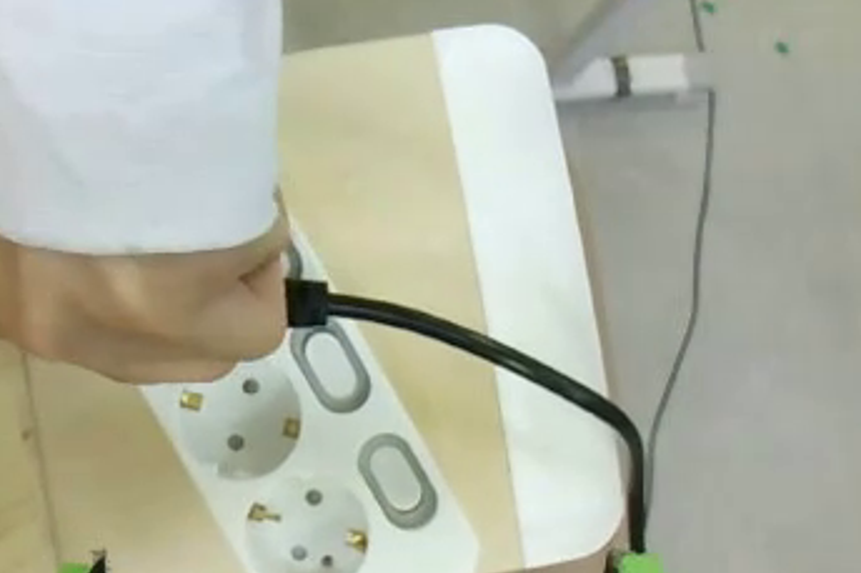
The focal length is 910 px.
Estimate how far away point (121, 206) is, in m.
0.19
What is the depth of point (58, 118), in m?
0.18
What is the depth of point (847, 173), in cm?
135.1
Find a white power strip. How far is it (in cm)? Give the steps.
Location: (314, 469)
Edges: (223, 534), (412, 425)
Size in the image = sqrt((412 - 223)**2 + (534 - 425)**2) = 218 px
True size ~ 6.8 cm
Distance = focal length * true size / size in the image = 910 * 6.8 / 218 = 28.4 cm
